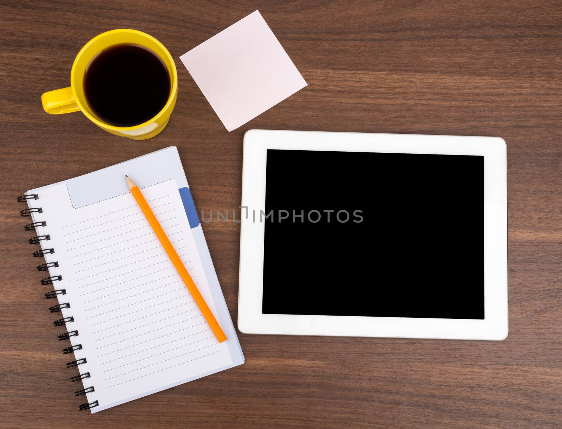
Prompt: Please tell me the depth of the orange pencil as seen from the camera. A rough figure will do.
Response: 50 centimetres

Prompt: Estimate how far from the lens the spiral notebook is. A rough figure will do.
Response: 51 centimetres

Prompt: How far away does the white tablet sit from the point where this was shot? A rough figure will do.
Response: 51 centimetres

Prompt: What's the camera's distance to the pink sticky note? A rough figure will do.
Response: 52 centimetres

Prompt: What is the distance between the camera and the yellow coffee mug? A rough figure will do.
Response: 47 centimetres

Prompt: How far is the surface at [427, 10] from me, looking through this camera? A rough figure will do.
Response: 53 centimetres

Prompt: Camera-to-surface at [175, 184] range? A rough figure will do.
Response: 52 centimetres

